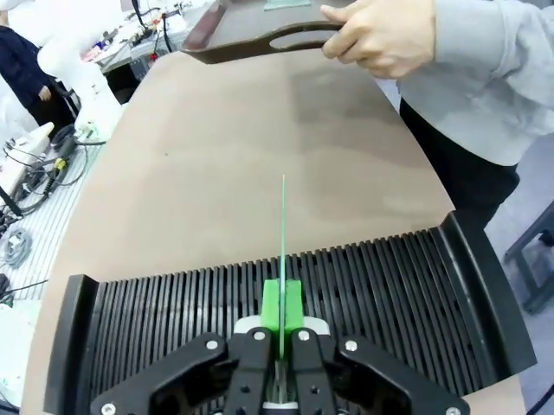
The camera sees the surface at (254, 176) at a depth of 17.4 in.
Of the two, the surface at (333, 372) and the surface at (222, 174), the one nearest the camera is the surface at (333, 372).
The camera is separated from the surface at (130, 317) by 12.1 in.
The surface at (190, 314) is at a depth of 11.8 in.
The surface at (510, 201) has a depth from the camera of 49.3 in.
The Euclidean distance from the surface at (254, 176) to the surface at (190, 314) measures 8.6 in.
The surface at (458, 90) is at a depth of 14.2 in.
